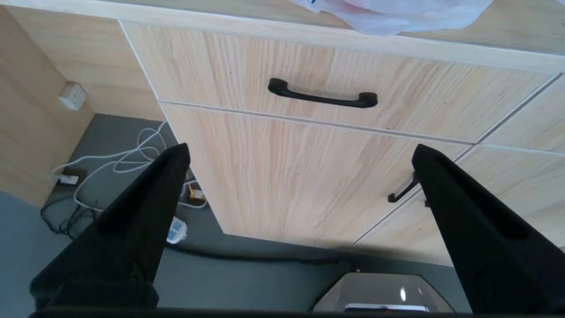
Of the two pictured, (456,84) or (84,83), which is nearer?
(456,84)

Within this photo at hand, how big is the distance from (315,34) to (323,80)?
6.0cm

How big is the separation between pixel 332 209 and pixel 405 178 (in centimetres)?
21.0

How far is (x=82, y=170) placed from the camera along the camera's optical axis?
111.0cm

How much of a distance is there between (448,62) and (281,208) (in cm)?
49.9

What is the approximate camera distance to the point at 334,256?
1.023 meters

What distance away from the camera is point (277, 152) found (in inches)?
18.93

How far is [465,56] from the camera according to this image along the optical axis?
0.920ft

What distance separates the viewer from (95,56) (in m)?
0.959

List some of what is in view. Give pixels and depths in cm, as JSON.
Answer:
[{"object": "black handle", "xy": [321, 99], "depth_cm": 33.6}, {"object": "drawer fronts", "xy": [291, 177], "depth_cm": 55.5}]

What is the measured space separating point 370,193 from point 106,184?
975 millimetres

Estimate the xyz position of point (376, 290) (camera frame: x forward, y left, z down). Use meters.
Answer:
(0.792, -0.255, 0.336)

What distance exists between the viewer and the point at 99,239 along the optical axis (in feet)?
0.262

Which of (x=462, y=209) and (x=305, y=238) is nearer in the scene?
(x=462, y=209)

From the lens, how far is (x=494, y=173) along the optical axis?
45.7 centimetres

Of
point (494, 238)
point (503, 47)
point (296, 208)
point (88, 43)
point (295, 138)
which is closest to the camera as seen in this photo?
point (494, 238)

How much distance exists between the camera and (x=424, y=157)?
12.3 centimetres

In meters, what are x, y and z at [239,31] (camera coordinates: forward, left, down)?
(0.286, 0.041, -0.131)
